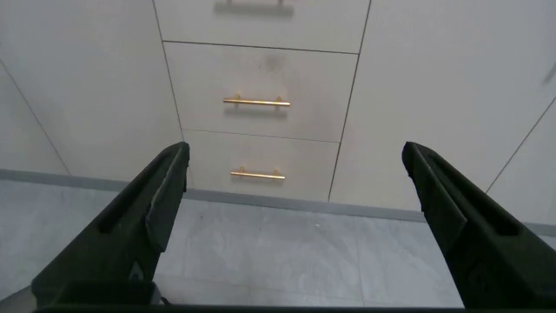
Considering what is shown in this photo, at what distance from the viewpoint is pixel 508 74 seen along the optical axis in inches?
22.69

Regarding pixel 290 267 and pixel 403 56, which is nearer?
pixel 403 56

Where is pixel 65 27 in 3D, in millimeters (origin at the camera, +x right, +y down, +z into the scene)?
(-444, -274, 592)

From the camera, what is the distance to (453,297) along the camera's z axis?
2.527 ft

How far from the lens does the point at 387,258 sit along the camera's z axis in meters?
0.842

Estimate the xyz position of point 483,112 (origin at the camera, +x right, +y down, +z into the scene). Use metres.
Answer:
(0.472, -0.101, 0.640)

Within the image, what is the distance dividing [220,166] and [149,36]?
14.71 inches

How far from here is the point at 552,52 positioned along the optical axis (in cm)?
54.3

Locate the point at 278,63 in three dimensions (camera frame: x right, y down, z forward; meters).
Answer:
(0.004, -0.197, 0.600)

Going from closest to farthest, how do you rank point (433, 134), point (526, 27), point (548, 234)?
point (526, 27)
point (433, 134)
point (548, 234)

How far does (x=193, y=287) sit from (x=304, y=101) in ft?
1.878

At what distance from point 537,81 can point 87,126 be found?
1082mm

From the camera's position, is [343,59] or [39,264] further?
[39,264]

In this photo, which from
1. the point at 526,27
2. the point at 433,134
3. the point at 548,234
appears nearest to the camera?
the point at 526,27

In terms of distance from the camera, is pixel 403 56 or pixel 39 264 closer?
pixel 403 56

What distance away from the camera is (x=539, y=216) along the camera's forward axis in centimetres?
86.4

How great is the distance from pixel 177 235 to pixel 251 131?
0.420 metres

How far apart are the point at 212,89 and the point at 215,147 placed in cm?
17.3

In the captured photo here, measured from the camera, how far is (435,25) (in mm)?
526

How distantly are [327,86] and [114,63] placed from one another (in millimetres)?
482

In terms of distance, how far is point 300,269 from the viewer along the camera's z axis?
0.811 m

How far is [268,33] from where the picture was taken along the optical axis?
1.843 feet

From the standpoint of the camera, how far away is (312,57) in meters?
0.586
